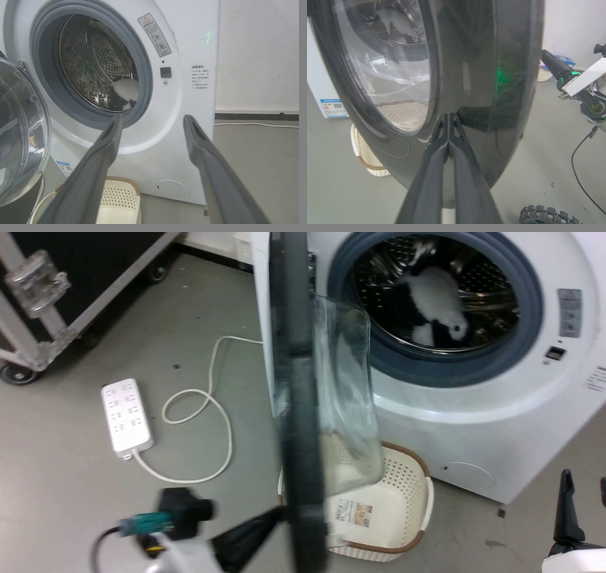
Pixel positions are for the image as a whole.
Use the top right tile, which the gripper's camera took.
Prompt: Looking at this photo, what's the depth of point (314,212)?
(A) 26.9 centimeters
(B) 11.1 centimeters
(C) 41.8 centimeters
(D) 17.3 centimeters
Response: (C)

Prompt: what is distance of point (564,26) to the camera
(A) 250.4 centimeters
(B) 357.1 centimeters
(C) 123.1 centimeters
(D) 175.5 centimeters
Response: (C)

Prompt: Identify whichever of point (307,214) and point (553,30) lies farther from the camera.
(A) point (307,214)
(B) point (553,30)
Response: (B)

Prompt: Which of point (341,144) or point (563,46) is the shorter distance from the camera?
(A) point (341,144)
(B) point (563,46)
Response: (A)

Prompt: Any idea how far point (553,30) is from point (307,214)?
(A) 89.6 centimeters
(B) 178.0 centimeters
(C) 353.7 centimeters
(D) 45.1 centimeters
Response: (B)

Prompt: How far away does point (308,180) sit from the point where this was shot?
(A) 22.6 centimeters
(B) 45.4 centimeters
Response: (B)

